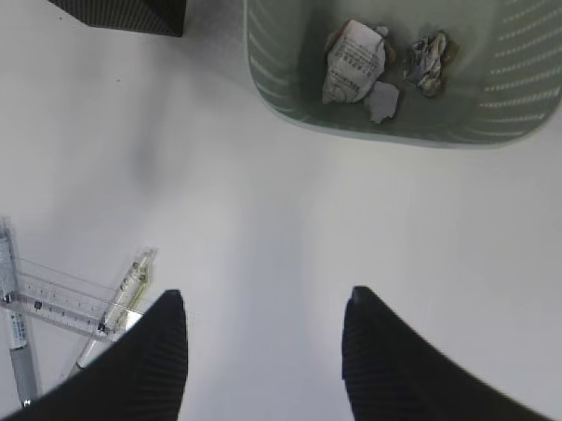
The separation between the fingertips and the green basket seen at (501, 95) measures 9 in.
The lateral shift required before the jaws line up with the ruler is 5 in left.
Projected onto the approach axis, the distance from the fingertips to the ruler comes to 7 in.
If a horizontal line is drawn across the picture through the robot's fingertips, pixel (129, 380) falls below it.
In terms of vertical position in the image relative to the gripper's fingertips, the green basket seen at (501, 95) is further up.
